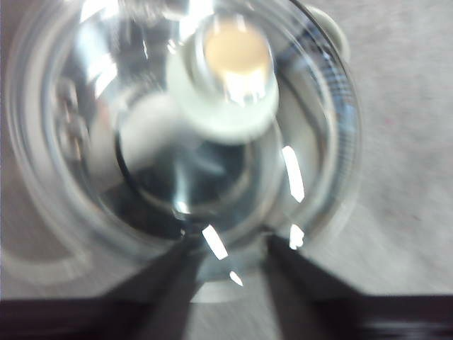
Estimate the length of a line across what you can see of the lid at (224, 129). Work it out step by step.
Real span ~ 23.8 cm
Opposite edges: (10, 129), (357, 129)
Span in the image = 357 - 10 = 347 px
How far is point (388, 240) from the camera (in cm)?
40.5
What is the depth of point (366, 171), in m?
0.42
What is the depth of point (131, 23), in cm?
24.1
